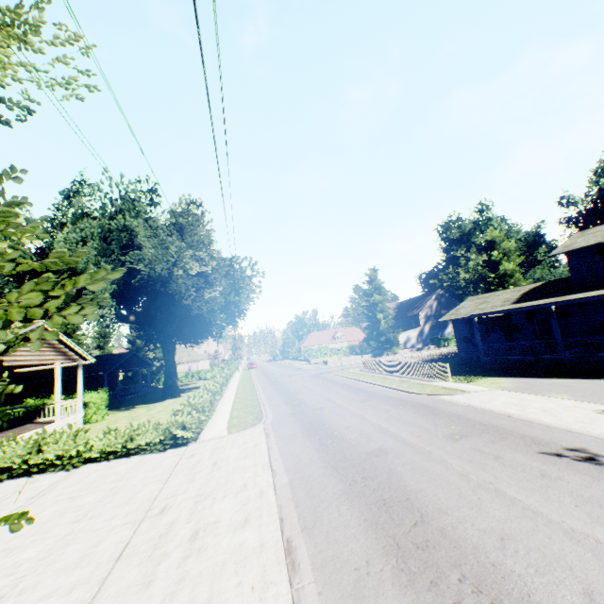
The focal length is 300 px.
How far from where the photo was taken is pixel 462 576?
4445mm

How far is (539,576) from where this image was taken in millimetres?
4277

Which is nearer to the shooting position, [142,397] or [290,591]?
[290,591]

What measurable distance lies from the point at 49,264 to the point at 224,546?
612 centimetres

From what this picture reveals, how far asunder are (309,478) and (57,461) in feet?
34.9

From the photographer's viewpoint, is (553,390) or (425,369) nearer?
(553,390)

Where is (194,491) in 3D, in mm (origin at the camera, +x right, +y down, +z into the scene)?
(-2993, 5287, 8438)

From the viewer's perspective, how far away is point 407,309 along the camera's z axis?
6519 centimetres

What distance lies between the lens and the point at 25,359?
15453 mm

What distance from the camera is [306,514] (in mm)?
6578

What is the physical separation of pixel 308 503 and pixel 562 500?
515cm

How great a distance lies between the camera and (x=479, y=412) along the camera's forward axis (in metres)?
12.4

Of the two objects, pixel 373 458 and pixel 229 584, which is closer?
pixel 229 584

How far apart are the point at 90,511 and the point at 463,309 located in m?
31.7

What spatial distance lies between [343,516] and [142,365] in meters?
43.3

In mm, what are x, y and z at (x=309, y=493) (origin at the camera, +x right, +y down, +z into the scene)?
(176, 4763, 7527)

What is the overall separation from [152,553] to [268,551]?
93.6 inches

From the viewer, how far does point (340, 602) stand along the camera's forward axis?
4262 millimetres

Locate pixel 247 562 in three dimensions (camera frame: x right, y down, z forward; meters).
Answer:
(-0.95, 4.56, 5.28)

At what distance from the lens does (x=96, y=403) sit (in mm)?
22328

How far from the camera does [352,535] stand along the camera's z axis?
5.69m

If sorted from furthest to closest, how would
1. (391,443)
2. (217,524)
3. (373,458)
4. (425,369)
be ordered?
(425,369) > (391,443) > (373,458) > (217,524)

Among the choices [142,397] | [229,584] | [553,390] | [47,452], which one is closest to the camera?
[229,584]
